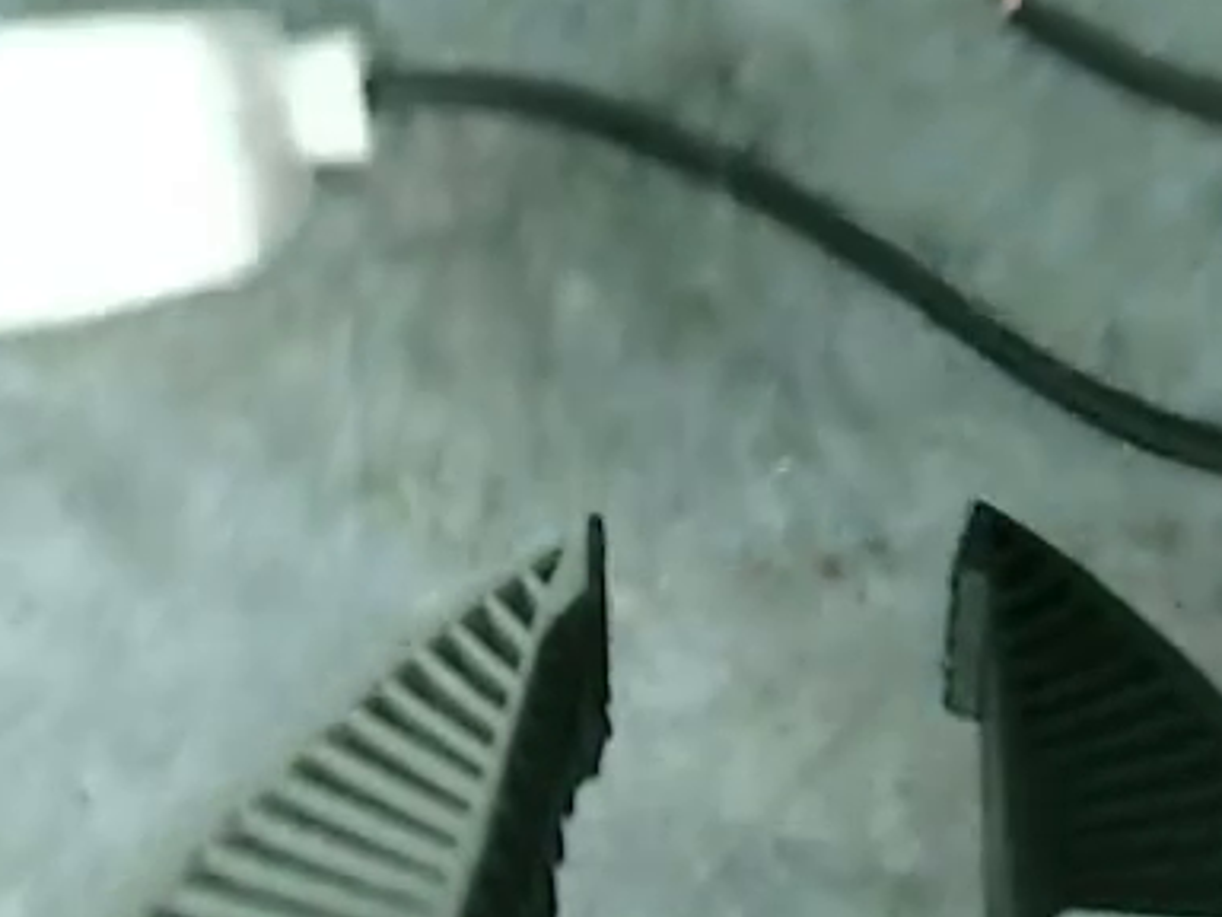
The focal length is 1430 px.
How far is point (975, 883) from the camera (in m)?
0.152
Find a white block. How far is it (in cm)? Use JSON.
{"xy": [7, 189], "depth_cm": 10.4}
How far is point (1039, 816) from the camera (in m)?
0.090
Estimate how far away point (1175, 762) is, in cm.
9.6
